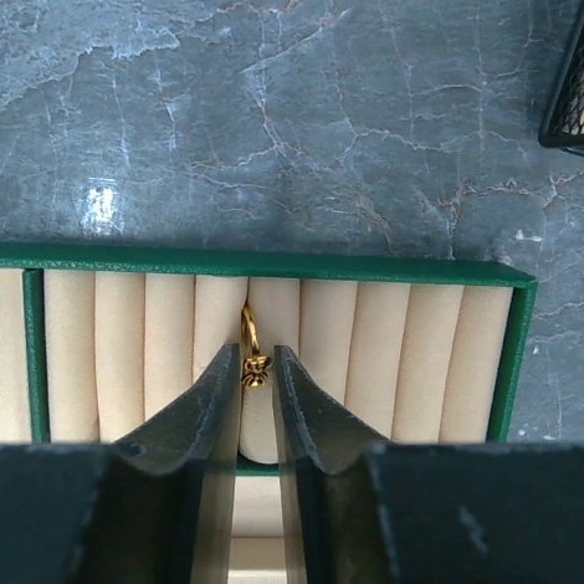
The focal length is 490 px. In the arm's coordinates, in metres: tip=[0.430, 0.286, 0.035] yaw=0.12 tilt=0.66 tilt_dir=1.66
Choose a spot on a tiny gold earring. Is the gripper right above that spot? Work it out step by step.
Tiny gold earring: at (257, 363)
Going straight down, the gripper lands at: (256, 353)
Gap right in the image ≈ 0.001 m
Gap up in the image ≈ -0.003 m
Image right, in the arm's axes = (cos(yaw), sin(yaw)) = (cos(0.12), sin(0.12)) = (0.993, 0.120)
Image up, in the arm's axes = (-sin(yaw), cos(yaw)) = (-0.120, 0.993)
Move = gap right × image right + gap up × image up = 0.001 × (0.993, 0.120) + (-0.003) × (-0.120, 0.993) = (0.001, -0.003) m
New position = tip + move = (0.430, 0.286) + (0.001, -0.003) = (0.431, 0.283) m
Length of the move = √(0.001² + (-0.003)²) = 0.003 m
Lined up (within 0.02 m)? 0.003 < 0.02, so yes
